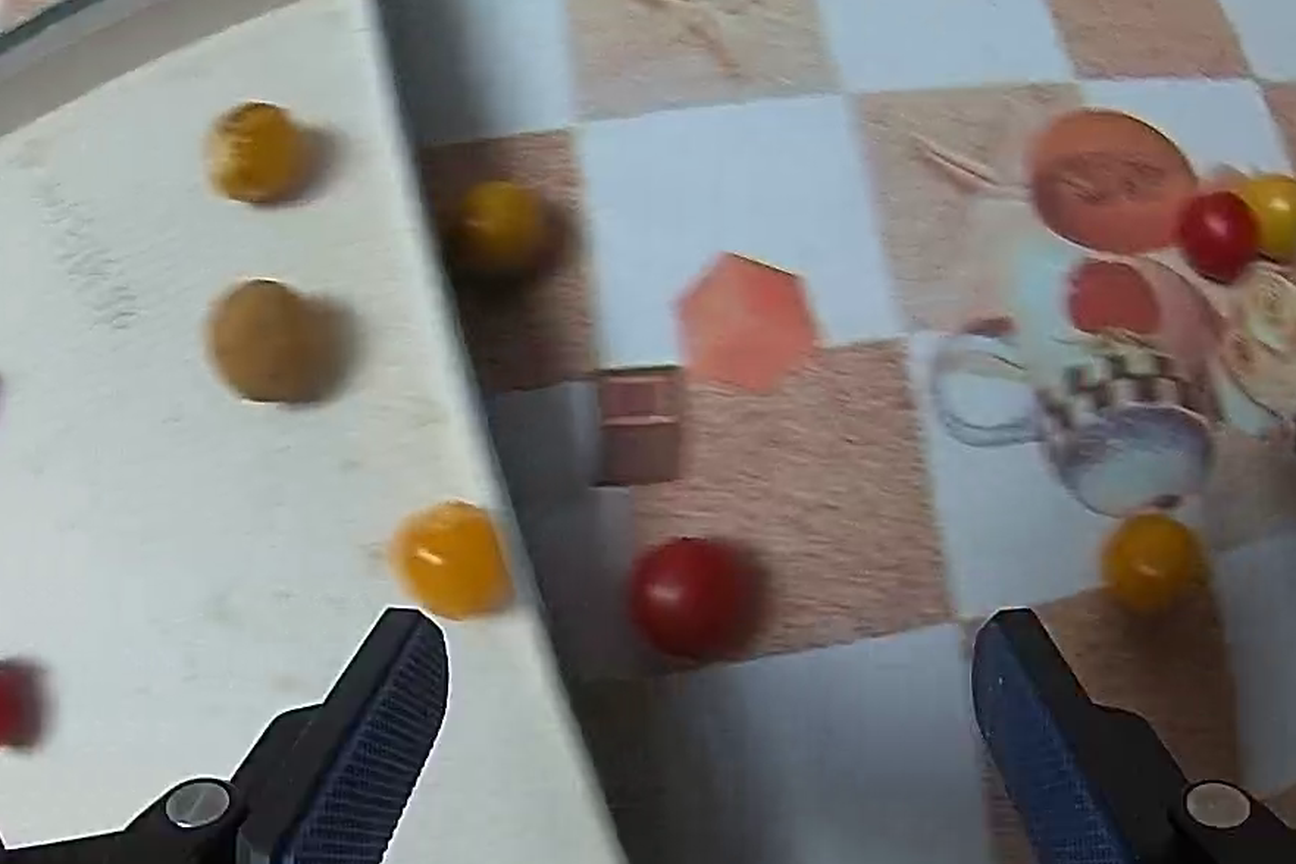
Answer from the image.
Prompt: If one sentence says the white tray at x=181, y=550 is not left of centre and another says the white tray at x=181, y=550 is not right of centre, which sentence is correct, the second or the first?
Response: the second

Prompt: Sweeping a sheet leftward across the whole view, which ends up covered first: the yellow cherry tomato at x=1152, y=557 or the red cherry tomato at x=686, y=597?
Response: the yellow cherry tomato

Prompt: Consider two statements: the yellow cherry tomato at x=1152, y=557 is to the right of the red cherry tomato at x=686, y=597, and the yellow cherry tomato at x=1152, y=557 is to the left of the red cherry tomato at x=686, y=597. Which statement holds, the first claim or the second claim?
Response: the first claim

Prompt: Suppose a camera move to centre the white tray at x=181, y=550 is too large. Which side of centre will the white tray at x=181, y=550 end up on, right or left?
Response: right

